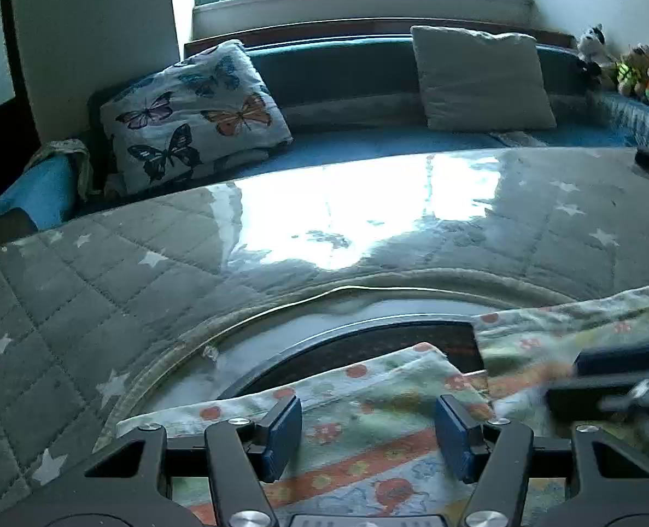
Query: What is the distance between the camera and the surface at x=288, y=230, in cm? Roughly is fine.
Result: 30 cm.
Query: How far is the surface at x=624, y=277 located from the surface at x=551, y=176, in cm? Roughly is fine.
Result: 16 cm.
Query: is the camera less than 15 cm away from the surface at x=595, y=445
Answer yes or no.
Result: Yes.
